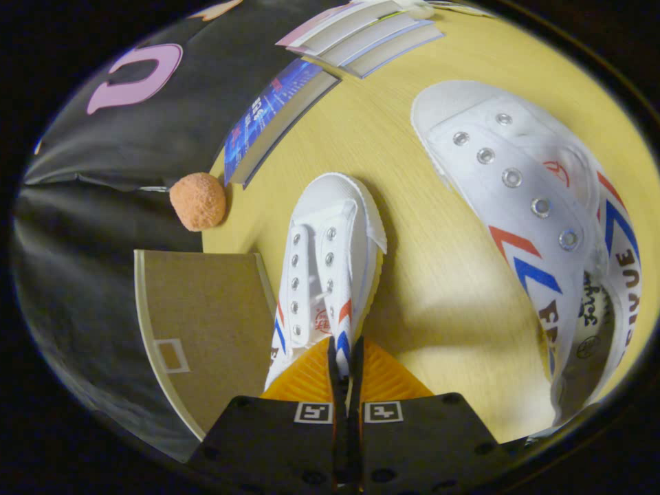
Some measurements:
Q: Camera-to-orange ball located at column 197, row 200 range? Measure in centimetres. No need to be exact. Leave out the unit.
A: 37
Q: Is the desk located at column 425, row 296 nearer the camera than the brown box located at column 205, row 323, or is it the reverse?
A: desk
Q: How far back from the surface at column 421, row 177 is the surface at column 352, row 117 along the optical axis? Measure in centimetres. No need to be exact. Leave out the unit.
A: 5
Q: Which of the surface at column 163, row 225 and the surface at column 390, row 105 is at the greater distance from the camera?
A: surface at column 163, row 225
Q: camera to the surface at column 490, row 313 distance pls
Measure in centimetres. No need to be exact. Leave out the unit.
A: 12
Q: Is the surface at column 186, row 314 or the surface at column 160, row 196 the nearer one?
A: surface at column 186, row 314
